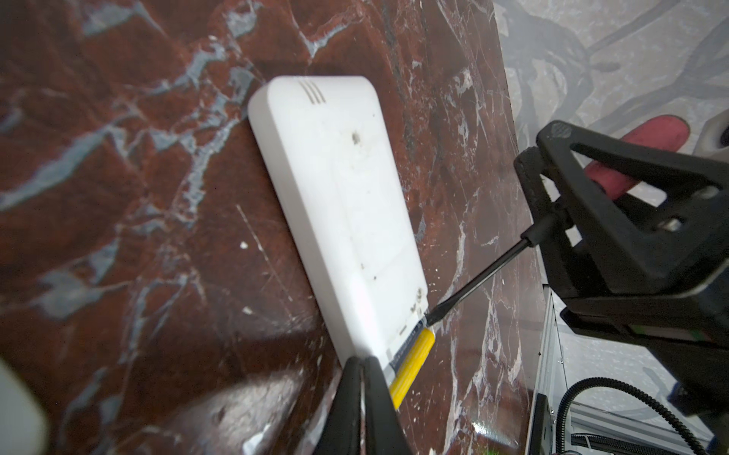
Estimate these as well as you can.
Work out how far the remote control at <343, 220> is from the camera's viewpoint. Estimated at 8.4 centimetres.
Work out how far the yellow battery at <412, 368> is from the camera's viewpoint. Estimated at 10.8 centimetres.
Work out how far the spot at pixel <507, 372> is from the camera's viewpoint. Estimated at 26.2 centimetres.
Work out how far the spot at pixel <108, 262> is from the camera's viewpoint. Estimated at 5.7 centimetres.
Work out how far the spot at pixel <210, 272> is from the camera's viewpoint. Estimated at 7.1 centimetres.
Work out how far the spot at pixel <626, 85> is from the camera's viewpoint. Estimated at 34.3 centimetres.
